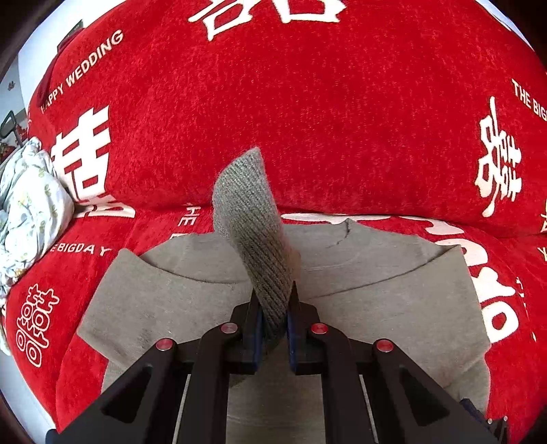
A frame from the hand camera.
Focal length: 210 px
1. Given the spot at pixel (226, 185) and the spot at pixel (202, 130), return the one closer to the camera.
The spot at pixel (226, 185)
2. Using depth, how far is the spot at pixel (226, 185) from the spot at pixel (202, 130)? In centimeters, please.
About 20.7 cm
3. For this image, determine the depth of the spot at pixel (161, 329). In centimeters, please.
About 18.0 cm
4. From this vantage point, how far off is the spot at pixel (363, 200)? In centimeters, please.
About 27.5 cm
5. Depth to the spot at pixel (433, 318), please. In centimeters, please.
About 16.0 cm
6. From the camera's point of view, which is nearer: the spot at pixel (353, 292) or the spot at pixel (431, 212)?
The spot at pixel (353, 292)
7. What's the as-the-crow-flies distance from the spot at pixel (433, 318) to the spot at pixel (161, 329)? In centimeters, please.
About 28.3 cm
